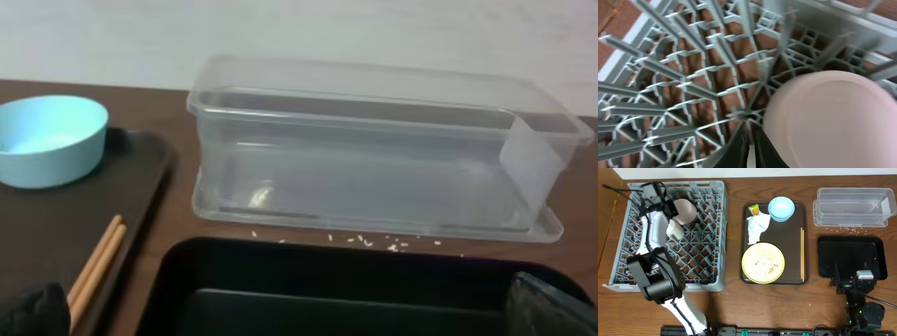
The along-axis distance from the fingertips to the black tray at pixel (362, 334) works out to 142 mm.
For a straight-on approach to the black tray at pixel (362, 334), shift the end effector 56 mm to the right and 155 mm down.
